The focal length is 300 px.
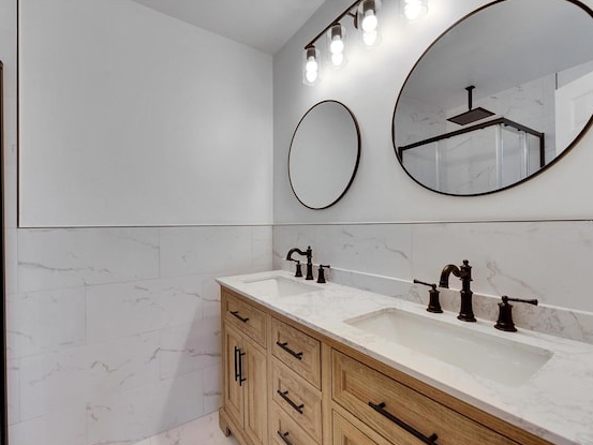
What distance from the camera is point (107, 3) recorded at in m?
1.61

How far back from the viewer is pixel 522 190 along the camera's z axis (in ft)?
3.39

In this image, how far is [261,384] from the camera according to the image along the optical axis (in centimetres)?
134

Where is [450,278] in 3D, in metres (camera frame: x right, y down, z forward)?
(0.61, 0.22, 1.20)

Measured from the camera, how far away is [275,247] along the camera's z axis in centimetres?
222

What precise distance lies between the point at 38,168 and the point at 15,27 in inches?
27.1

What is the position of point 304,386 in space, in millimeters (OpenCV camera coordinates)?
(25, 596, 1076)

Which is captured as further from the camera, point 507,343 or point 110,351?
point 110,351

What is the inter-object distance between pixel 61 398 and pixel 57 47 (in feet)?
5.97

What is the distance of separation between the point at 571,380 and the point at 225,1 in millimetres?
2197

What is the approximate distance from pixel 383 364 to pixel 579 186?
2.58ft

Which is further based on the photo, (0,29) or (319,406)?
(0,29)

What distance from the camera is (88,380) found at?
5.03 feet

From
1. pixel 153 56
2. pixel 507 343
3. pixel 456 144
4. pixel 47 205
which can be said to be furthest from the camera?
pixel 153 56

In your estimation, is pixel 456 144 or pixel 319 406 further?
pixel 456 144

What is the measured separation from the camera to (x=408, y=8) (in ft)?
4.12

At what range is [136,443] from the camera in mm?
1649

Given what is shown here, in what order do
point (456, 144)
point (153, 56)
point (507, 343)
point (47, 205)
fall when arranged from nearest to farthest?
point (507, 343)
point (456, 144)
point (47, 205)
point (153, 56)

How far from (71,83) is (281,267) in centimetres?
165

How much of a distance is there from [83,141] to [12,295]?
0.84 metres

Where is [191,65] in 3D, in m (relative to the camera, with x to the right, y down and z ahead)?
(-0.69, -1.02, 1.90)

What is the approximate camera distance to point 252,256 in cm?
213

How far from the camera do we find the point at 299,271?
6.05 feet
